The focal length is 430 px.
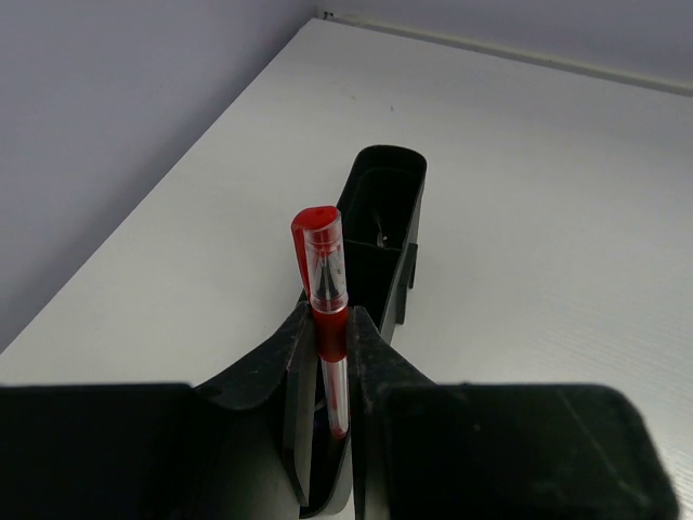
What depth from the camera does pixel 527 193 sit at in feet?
1.316

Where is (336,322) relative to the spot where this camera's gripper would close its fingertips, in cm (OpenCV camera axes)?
(0.2, 0.2, -1.5)

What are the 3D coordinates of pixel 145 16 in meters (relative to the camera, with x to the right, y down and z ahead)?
(-0.191, -0.234, 0.394)

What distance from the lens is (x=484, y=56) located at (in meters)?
0.520

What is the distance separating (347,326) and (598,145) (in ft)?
1.380

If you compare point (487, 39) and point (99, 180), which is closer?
point (99, 180)

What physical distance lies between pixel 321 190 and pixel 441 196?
117mm

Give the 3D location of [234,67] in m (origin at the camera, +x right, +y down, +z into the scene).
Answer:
(-0.143, -0.247, 0.523)

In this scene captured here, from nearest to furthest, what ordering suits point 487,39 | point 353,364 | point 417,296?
point 353,364
point 417,296
point 487,39

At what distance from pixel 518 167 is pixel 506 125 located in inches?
2.47

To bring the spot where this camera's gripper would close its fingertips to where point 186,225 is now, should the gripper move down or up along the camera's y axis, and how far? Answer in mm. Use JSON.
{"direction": "up", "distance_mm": 55}

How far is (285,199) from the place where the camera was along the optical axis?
41.7 cm

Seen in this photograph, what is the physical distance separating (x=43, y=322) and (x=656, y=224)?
1.788 feet

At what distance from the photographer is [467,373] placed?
1.033 feet

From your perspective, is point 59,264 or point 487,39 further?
point 487,39

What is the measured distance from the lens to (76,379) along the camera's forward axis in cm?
33.4

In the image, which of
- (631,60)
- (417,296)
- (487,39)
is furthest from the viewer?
(487,39)

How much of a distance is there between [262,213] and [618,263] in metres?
0.319

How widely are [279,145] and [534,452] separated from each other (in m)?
0.461

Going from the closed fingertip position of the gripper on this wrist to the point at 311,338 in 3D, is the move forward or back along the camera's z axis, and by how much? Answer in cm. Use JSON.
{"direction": "back", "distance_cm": 3.1}

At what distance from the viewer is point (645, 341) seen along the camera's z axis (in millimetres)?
317

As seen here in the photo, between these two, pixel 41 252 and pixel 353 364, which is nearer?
pixel 353 364

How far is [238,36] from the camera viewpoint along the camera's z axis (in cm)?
51.1

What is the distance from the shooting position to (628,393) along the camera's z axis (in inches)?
11.74

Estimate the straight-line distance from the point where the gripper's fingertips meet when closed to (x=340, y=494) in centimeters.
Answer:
12.1

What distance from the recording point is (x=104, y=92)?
38.3 cm

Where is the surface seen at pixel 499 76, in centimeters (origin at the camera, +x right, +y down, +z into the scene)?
(17.8, -22.4, 49.7)
